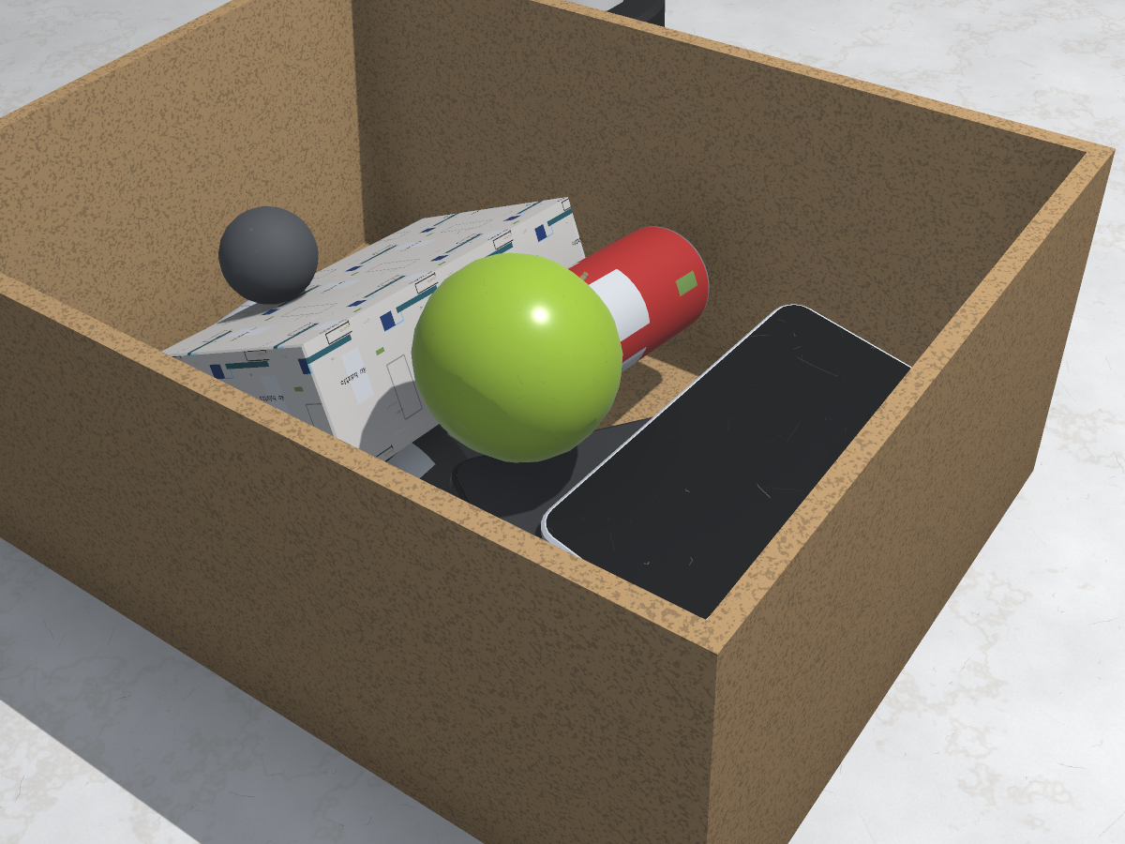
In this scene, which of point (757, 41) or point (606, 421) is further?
point (757, 41)

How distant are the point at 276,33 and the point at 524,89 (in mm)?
127

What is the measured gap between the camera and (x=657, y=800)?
41.4 cm

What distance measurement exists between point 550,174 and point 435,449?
187mm

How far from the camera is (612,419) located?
2.228 ft

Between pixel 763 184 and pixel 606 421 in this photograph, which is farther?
pixel 606 421

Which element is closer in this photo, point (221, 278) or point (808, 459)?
point (808, 459)

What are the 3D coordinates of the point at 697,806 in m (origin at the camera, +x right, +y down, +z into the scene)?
(0.039, 0.112, 0.402)

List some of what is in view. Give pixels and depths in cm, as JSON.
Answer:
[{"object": "phone", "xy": [727, 459], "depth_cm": 53.1}]

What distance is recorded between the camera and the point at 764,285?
0.67 m

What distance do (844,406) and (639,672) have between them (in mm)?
203

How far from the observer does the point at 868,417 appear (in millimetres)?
542

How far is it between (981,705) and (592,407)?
0.653ft

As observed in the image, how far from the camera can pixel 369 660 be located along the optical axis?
0.48 m

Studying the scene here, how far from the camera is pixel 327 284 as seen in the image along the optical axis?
622 millimetres

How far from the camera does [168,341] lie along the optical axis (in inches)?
27.70

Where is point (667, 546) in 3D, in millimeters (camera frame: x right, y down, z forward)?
(38, 46, 507)

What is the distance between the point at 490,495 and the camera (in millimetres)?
529
